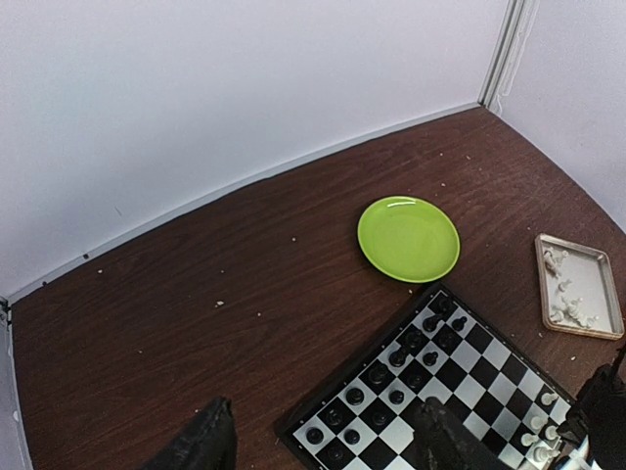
Q1. Lateral shift needed to align the end effector with the board at x=481, y=377, in inches?
A1. right 7.4 inches

Q2. Hand frame: the small white pawn at x=529, y=440's up/down offset from the tool axis, in inches?
A2. down 9.5 inches

Q3. how far ahead of the gripper tips is the board at x=481, y=377 along its axis
Give it in inches.
A3. 7.3 inches

Q4. Robot, how far forward along the gripper's pointing direction is the small white pawn at x=529, y=440 from your fingertips, in inches?
A4. 4.2 inches

